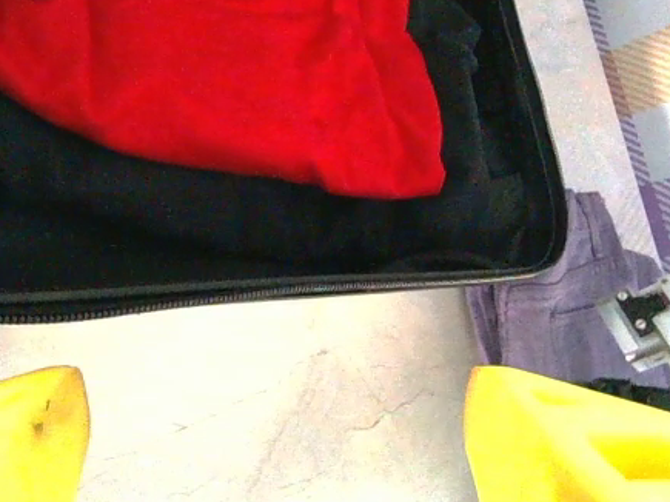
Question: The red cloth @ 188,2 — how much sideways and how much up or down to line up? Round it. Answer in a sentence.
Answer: Move 4 centimeters left and 2 centimeters up.

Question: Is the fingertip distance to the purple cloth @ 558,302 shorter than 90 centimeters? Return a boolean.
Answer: true

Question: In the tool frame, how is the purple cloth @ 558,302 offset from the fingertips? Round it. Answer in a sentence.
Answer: Go 22 centimeters right, 22 centimeters down and 30 centimeters forward.

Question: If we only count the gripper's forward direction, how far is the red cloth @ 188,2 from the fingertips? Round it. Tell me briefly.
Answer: Approximately 22 centimeters.

